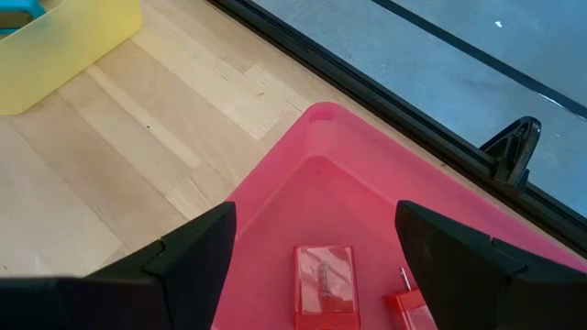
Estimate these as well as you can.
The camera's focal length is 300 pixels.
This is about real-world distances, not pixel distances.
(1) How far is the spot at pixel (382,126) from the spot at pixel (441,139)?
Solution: 5.4 centimeters
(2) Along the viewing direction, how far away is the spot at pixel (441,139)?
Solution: 27.3 centimeters
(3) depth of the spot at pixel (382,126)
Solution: 29.4 centimeters
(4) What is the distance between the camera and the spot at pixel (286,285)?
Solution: 23.3 centimeters
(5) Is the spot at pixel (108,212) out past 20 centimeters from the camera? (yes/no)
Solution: Yes
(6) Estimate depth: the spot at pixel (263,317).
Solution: 22.4 centimeters
